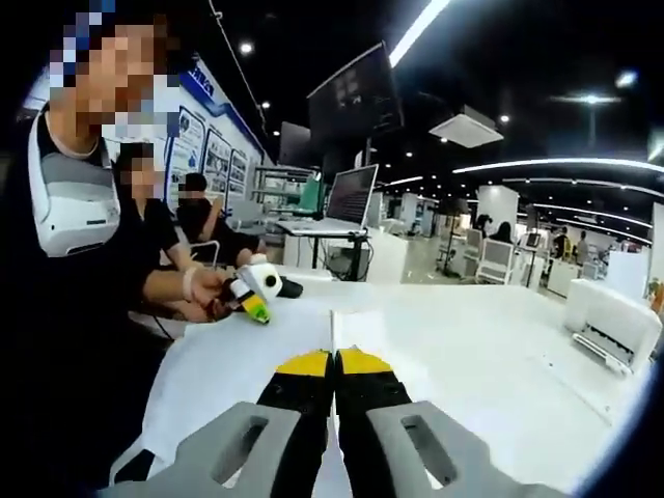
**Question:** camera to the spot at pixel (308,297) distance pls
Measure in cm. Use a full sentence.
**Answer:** The distance between the lens and the spot at pixel (308,297) is 51.3cm.

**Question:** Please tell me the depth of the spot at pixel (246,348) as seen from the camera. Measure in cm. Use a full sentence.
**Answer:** The spot at pixel (246,348) appears at a camera distance of 28.7cm.

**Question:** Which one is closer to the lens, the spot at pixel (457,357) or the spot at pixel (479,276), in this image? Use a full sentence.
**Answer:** Of the spot at pixel (457,357) and the spot at pixel (479,276), the one in front from the camera's view is the spot at pixel (457,357).

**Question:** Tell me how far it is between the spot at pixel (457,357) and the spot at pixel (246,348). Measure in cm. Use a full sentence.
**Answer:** The distance of the spot at pixel (457,357) from the spot at pixel (246,348) is about 34.4cm.

